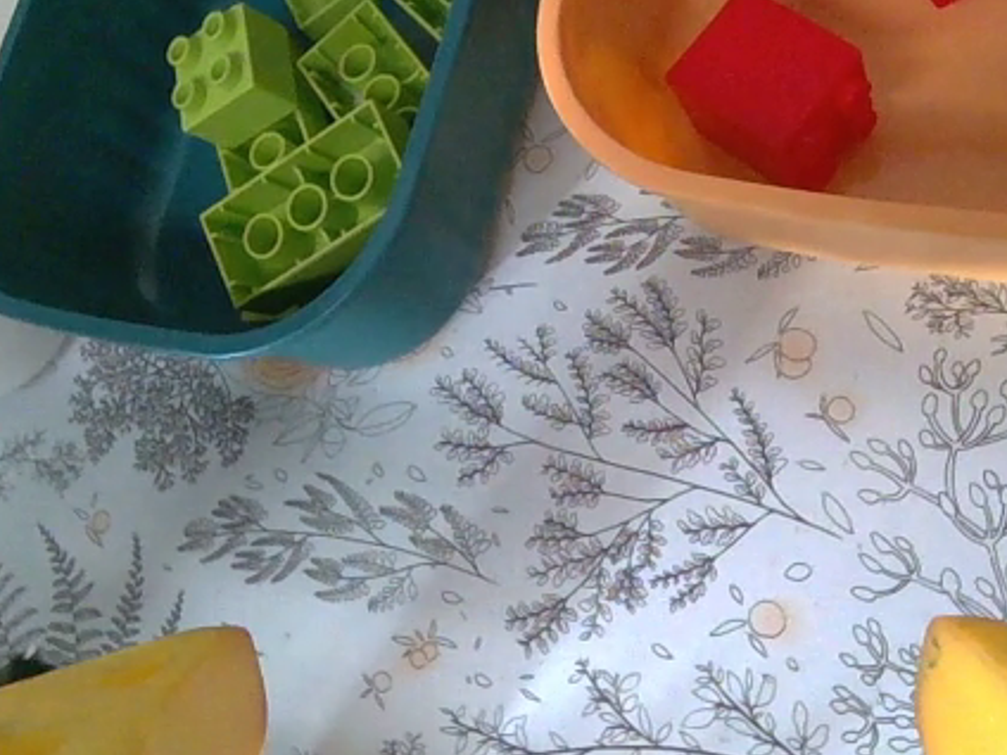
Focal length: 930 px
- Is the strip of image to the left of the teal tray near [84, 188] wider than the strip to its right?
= no
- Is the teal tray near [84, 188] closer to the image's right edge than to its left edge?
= no
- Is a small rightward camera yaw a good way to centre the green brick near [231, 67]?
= no
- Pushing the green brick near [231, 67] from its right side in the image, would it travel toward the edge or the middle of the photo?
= the edge
